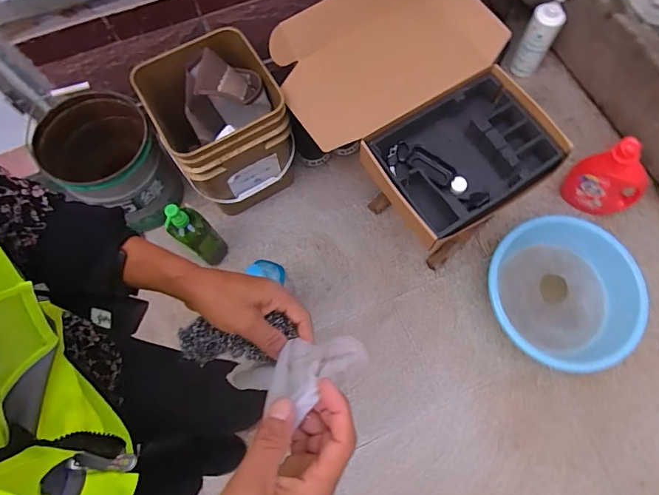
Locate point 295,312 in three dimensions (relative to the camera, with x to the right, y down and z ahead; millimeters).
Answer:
(-30, 58, 378)

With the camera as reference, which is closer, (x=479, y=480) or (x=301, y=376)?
(x=301, y=376)

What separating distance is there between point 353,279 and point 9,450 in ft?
3.069

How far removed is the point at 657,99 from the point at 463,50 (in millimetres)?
538

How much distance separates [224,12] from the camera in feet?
3.376

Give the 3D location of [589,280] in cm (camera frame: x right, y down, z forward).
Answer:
(67.2, 8.4, 104.8)

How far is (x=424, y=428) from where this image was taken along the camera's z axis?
101.9cm

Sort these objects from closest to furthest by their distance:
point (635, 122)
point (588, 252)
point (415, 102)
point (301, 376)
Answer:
point (301, 376) < point (415, 102) < point (588, 252) < point (635, 122)

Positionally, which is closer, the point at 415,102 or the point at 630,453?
the point at 415,102

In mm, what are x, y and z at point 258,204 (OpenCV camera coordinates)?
(-202, -123, 1217)

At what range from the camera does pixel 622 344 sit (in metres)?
0.891

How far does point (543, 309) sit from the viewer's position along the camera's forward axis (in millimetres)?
1064

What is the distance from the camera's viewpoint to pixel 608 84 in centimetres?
115.6

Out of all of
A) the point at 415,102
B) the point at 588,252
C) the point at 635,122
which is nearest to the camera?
the point at 415,102

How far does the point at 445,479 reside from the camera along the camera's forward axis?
0.975m

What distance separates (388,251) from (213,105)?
58.3cm

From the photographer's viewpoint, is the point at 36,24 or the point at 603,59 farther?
the point at 603,59

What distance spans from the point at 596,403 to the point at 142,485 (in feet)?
3.338

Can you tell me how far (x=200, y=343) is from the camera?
37.5 cm

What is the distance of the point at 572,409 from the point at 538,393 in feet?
0.302

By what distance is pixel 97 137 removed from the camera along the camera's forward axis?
1158mm

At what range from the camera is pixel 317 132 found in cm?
90.3

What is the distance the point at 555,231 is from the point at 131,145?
1.138 metres
